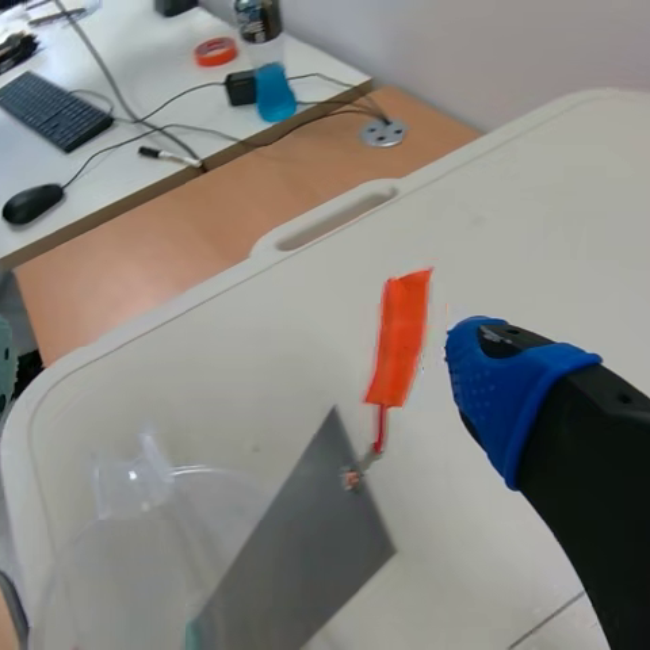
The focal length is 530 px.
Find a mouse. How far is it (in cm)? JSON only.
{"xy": [33, 202], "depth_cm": 84.0}
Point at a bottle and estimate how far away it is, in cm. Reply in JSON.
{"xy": [279, 104], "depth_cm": 88.1}
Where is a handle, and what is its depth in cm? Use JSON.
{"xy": [367, 197], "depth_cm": 41.1}
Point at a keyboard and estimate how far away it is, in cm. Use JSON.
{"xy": [45, 107], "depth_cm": 106.6}
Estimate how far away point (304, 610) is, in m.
0.234
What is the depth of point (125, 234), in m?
0.790
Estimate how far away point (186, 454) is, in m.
0.293
